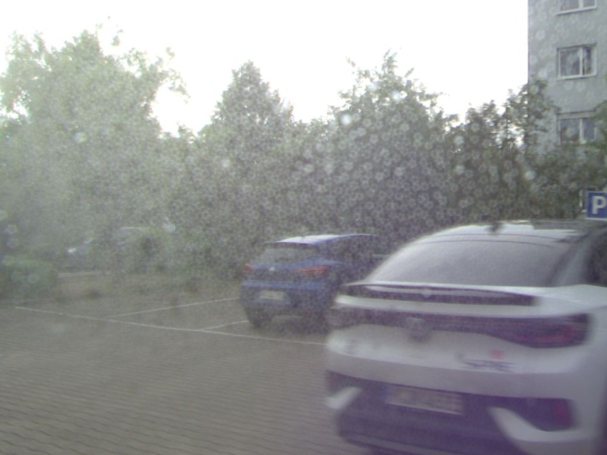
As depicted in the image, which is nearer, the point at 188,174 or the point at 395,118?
the point at 188,174

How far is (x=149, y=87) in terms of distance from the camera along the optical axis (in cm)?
1500

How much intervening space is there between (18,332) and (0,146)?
645 centimetres

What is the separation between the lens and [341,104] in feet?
90.0

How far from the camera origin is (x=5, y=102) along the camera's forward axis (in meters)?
15.3

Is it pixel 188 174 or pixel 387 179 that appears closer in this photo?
pixel 188 174

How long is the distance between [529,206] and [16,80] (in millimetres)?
10978

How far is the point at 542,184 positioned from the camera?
13.7 m

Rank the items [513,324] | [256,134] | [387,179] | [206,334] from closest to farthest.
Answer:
[513,324] → [206,334] → [387,179] → [256,134]

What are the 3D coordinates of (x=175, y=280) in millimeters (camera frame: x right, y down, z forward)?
(-3167, 1302, 18136)

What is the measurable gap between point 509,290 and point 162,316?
9.94 meters

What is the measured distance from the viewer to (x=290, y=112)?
41342 millimetres

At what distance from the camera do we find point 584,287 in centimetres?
384

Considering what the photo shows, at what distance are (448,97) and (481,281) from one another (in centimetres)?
2823

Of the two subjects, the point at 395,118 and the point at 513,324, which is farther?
the point at 395,118

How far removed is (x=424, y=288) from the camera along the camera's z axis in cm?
377

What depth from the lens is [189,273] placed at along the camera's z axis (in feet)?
60.9

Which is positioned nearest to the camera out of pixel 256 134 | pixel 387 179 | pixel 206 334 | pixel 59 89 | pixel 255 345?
pixel 255 345

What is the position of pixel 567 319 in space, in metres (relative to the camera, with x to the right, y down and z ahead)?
(1.38, 0.46, 3.44)

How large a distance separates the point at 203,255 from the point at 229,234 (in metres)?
1.18

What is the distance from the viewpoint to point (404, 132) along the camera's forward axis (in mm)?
23370

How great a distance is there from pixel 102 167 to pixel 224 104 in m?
24.2

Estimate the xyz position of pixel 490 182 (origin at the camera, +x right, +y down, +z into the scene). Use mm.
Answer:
(3908, -905, 14021)
